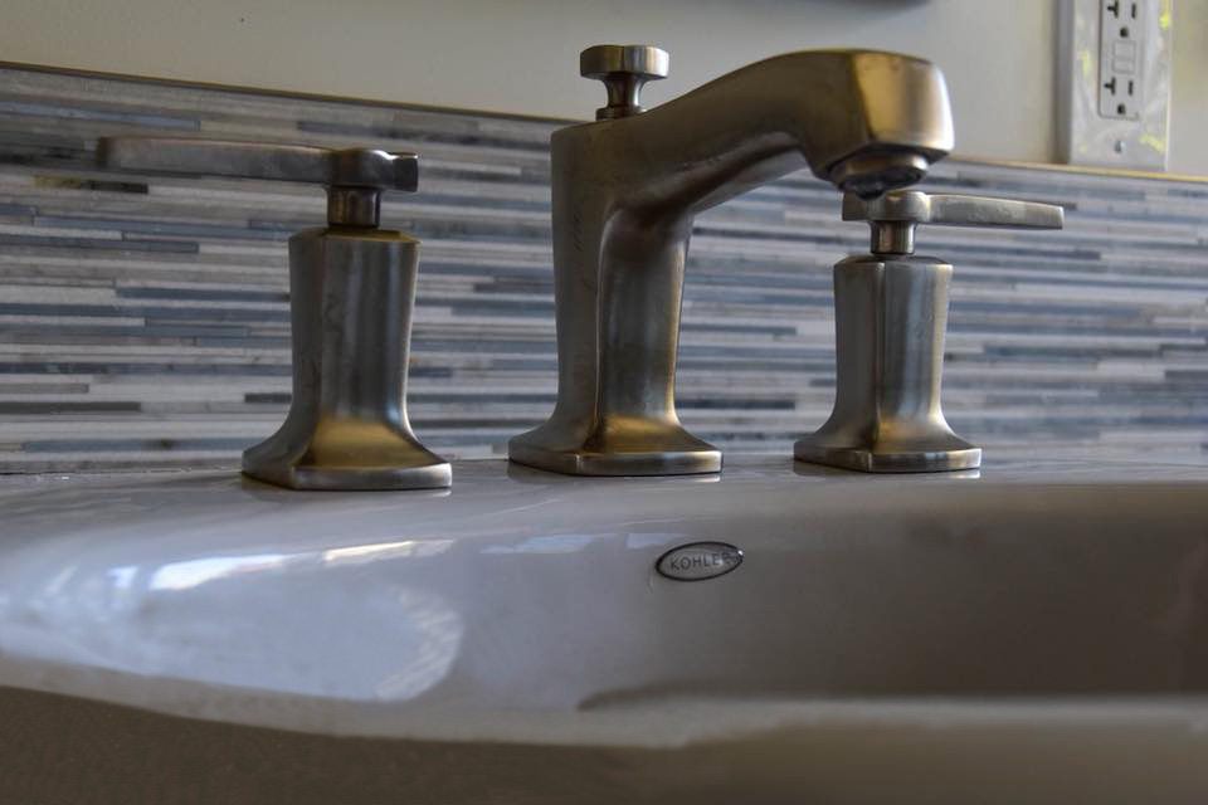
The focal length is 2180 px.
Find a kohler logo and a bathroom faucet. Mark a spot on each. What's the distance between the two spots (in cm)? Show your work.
Kohler logo: pixel (699, 561), depth ≈ 54.8 cm
Bathroom faucet: pixel (659, 204), depth ≈ 58.8 cm
Difference across the image ≈ 9.4 cm
Depth difference = 58.8 - 54.8 = 4.0 cm
Total distance = √(difference across the image² + depth difference²) = √(9.4² + 4.0²) = 10.2 cm
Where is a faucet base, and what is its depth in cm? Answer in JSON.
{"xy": [346, 460], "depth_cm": 55.1}
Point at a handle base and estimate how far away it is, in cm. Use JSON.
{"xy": [889, 371], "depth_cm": 63.6}
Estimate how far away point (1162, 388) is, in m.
0.832
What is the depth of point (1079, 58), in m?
0.812
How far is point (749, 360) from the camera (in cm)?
75.1
